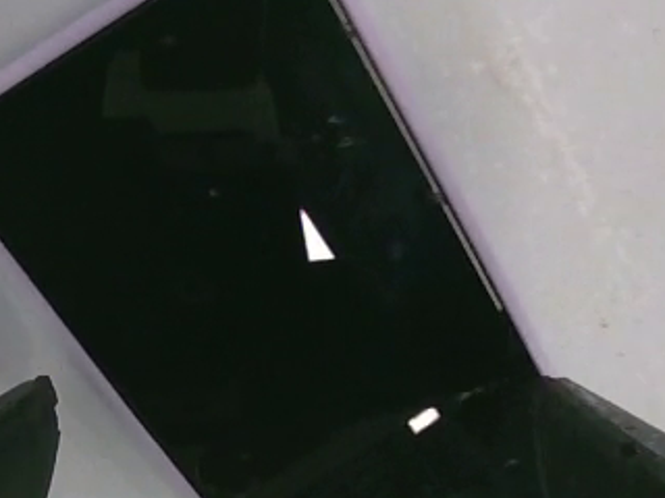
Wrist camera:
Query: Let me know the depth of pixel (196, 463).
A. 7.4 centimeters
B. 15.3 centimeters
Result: B
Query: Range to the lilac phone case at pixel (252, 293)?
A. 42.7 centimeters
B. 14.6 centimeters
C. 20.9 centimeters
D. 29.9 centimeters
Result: B
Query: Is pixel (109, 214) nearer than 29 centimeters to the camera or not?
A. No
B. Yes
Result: B
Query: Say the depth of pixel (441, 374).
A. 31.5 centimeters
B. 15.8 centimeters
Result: B
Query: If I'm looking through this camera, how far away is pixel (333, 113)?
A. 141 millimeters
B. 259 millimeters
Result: A
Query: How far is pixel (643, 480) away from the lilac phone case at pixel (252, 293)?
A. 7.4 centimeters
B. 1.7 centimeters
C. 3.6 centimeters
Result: A
